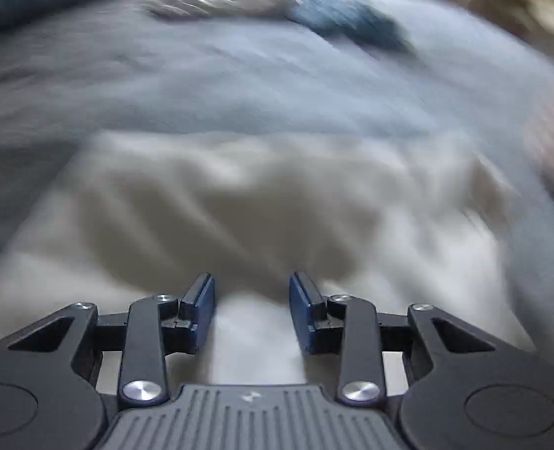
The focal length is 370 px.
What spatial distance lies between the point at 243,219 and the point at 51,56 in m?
0.656

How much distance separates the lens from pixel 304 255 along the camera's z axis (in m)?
0.162

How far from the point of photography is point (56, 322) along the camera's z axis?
77mm

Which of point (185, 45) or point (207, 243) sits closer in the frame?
point (207, 243)

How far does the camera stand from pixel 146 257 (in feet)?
0.520

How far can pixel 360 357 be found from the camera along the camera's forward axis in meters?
0.072

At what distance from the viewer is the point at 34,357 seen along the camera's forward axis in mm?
60

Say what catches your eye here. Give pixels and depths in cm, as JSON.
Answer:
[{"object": "sweatshirt", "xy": [235, 197], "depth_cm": 16.9}, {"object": "blue garment", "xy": [350, 21], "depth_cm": 58.5}]

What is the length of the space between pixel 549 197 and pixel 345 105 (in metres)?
0.234

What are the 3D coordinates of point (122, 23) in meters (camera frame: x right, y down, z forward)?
(-0.361, -0.476, 0.731)

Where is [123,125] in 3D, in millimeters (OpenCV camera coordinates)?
(-151, -98, 336)

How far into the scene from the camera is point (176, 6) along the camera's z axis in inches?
28.29

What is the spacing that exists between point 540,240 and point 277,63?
400 millimetres

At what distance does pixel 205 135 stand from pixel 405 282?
0.229 metres

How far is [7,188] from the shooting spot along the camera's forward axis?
260 millimetres

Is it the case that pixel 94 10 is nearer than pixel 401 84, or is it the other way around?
pixel 401 84

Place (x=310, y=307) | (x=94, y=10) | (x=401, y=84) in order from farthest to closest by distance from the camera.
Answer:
(x=94, y=10) → (x=401, y=84) → (x=310, y=307)

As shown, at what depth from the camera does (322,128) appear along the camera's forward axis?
0.340 meters
